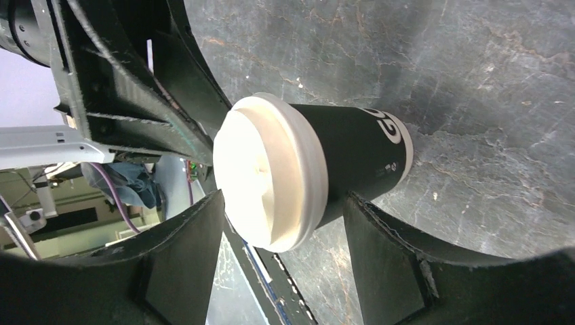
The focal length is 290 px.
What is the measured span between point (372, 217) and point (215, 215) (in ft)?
0.216

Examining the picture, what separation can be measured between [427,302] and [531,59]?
0.487 feet

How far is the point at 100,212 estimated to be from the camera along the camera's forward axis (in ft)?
17.376

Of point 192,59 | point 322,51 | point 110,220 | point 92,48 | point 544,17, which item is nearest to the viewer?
point 544,17

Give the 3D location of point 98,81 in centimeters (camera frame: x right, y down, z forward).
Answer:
(-11.0, -4.8, 17.1)

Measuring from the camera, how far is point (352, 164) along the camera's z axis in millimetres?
157

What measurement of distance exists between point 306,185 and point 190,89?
0.128 meters

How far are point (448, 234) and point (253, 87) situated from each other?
26.8cm

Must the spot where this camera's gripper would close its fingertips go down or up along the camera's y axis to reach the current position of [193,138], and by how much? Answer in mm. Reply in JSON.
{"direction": "up", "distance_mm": 33}

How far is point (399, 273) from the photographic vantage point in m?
0.075

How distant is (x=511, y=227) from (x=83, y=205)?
6.306m

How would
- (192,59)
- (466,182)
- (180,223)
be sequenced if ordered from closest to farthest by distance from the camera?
(180,223)
(466,182)
(192,59)

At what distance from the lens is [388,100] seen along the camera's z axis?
214 mm

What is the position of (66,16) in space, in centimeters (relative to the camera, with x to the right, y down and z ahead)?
(-10.8, -7.2, 14.3)

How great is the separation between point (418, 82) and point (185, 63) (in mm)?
159

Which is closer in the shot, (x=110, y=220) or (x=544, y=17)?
(x=544, y=17)

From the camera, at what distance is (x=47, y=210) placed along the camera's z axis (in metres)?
0.852

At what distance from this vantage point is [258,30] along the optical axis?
13.25 inches

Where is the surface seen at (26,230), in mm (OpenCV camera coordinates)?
(-720, 186, 805)

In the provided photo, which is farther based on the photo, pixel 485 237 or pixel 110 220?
pixel 110 220

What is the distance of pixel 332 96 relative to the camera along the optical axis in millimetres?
259

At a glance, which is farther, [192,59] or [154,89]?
[192,59]

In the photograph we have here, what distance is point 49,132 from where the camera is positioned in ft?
1.379

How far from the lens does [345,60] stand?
0.240 metres

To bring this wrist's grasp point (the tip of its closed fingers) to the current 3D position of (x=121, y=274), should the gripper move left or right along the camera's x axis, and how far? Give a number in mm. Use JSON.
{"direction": "left", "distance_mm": 30}

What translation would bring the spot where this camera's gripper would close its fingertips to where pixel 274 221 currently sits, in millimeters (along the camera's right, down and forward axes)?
(-4, 10, -14)

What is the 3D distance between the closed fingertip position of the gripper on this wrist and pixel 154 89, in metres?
0.098
